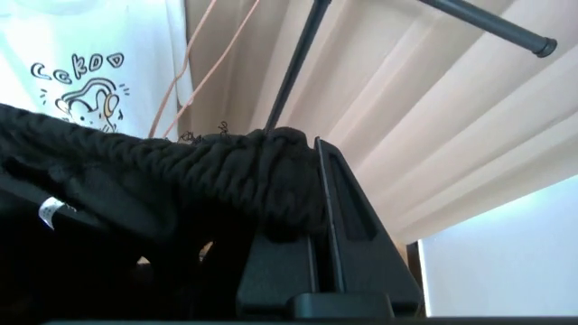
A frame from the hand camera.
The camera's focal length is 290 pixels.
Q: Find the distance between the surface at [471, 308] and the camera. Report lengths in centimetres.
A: 110.6 cm.
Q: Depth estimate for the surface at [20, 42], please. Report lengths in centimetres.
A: That's 44.3 cm.
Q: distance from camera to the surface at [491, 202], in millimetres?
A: Depth: 1140 mm.
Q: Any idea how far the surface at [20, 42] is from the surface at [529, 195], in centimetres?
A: Around 141.3 cm.
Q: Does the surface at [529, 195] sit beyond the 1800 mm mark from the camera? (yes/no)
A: No.
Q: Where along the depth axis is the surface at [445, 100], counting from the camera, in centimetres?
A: The surface at [445, 100] sits about 75.6 cm away.
